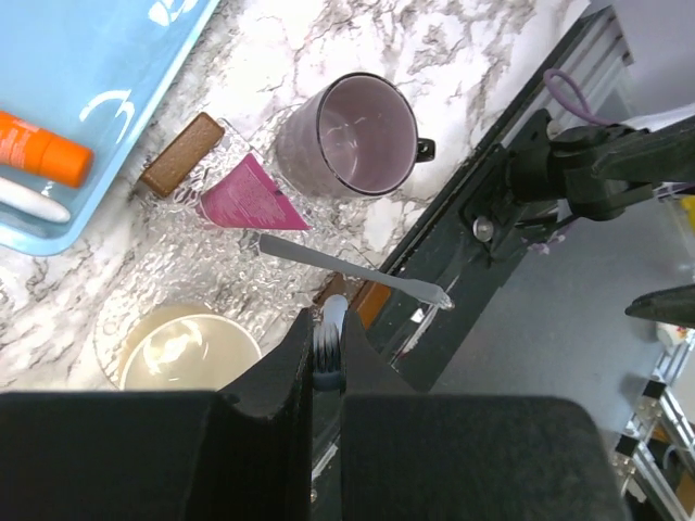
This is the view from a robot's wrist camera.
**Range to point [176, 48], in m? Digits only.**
0.259

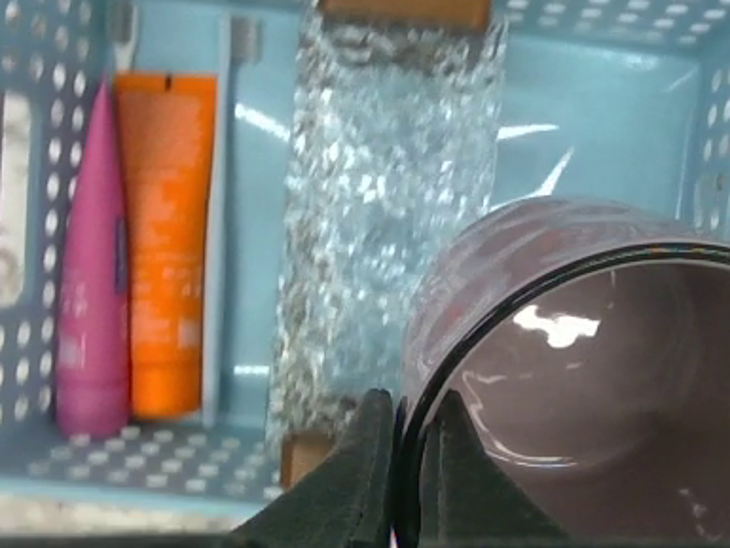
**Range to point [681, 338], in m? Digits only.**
0.191

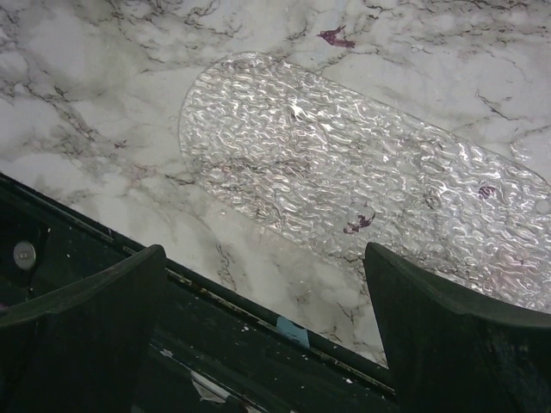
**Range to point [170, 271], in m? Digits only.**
0.293

